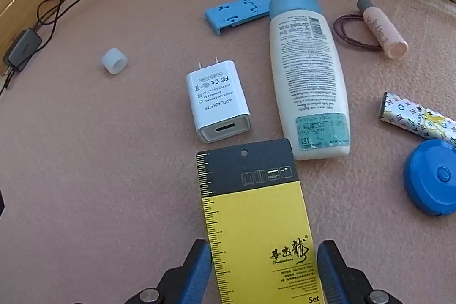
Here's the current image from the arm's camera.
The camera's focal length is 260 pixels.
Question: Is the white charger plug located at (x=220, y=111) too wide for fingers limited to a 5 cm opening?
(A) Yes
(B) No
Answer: B

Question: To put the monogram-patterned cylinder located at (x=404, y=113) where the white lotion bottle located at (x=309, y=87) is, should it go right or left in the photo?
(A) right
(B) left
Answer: B

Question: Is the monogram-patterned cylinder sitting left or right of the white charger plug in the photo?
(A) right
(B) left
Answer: A

